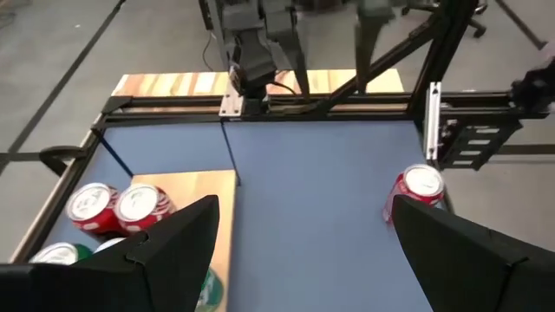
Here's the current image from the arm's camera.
Side of the lone red can at 420,187 with respect to the end effector: left or right? Answer: In this image, the lone red can at 420,187 sits on the gripper's right.
Would a 60cm advance of the TCP along its approach vector fall short of the lone red can at 420,187? Return a boolean. Answer: False
